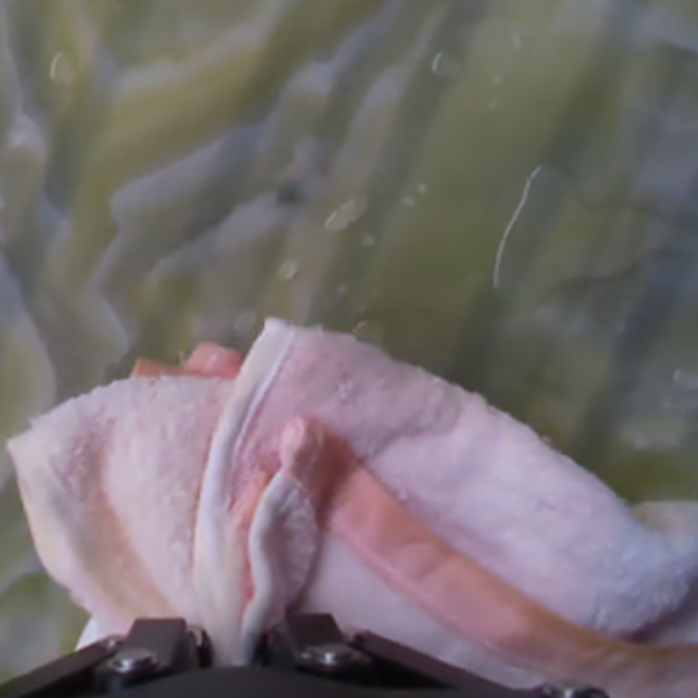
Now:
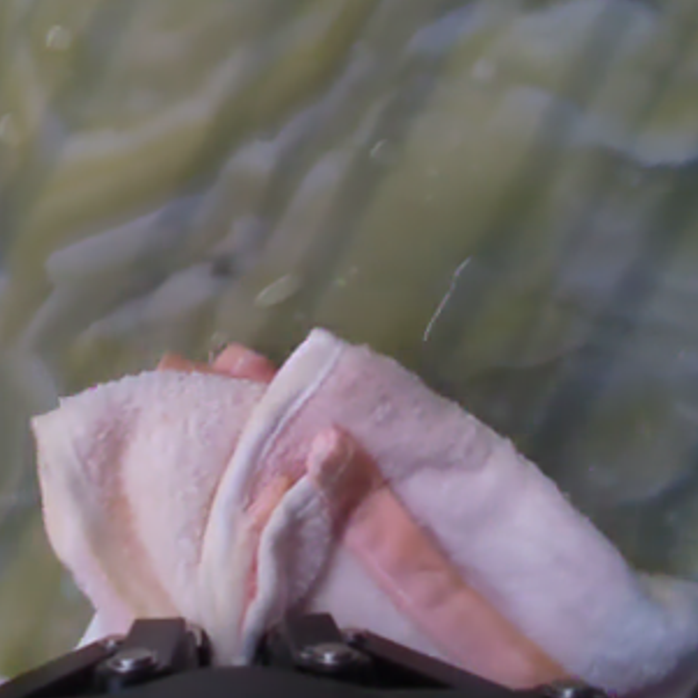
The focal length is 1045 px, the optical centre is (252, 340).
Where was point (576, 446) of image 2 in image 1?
[658, 352]
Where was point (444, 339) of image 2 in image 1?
[519, 252]
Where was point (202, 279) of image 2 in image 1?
[269, 208]
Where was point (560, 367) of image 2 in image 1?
[638, 272]
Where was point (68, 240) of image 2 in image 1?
[130, 176]
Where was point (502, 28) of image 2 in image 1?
out of view
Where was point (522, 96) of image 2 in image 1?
out of view
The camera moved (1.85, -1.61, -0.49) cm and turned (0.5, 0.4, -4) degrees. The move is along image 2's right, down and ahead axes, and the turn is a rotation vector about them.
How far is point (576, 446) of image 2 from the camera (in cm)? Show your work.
Match in image 1: (658, 352)
Lens distortion: small
With the camera's turn undone = (658, 352) rotated by (-0.5, -0.4, 4) degrees = (648, 389)
Parallax in x = 648 - 576 = 72 px
Pixels from centre = 648 - 252 = 396 px
Depth = (focal length · move right - pixels from centre · move ahead) / parallax = (1045 · 1.85 - 396 · (-0.49)) / 72 = (1933.25 - (-194.04)) / 72 = 2127.29 / 72 = 29.5 cm
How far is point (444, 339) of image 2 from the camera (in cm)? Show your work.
Match in image 1: (519, 252)
Lens distortion: small
With the camera's turn undone = (519, 252) rotated by (-0.5, -0.4, 4) degrees = (516, 280)
Parallax in x = 516 - 444 = 72 px
Pixels from centre = 516 - 252 = 264 px
Depth = (focal length · move right - pixels from centre · move ahead) / parallax = (1045 · 1.85 - 264 · (-0.49)) / 72 = (1933.25 - (-129.36)) / 72 = 2062.61 / 72 = 28.6 cm
